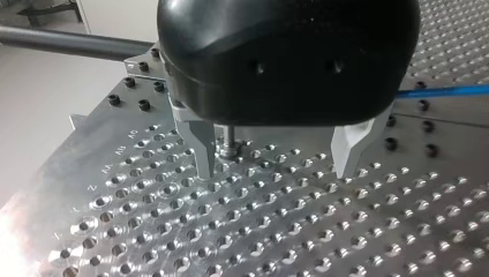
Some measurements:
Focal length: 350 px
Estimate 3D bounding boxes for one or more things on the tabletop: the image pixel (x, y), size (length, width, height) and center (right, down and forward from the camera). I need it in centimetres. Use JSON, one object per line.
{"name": "metal bolt", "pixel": [228, 149], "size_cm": [1.3, 0.8, 2.5], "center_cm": [-1.2, 0.3, 26.4]}

